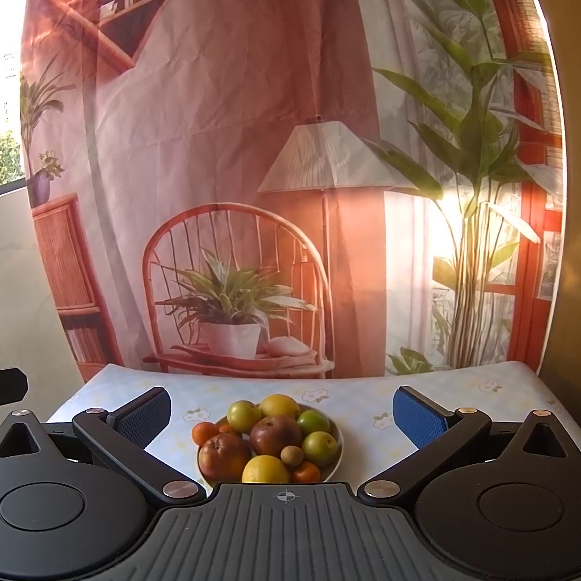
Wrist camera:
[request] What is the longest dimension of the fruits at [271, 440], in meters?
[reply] The real-world length of the fruits at [271, 440] comes to approximately 0.07 m.
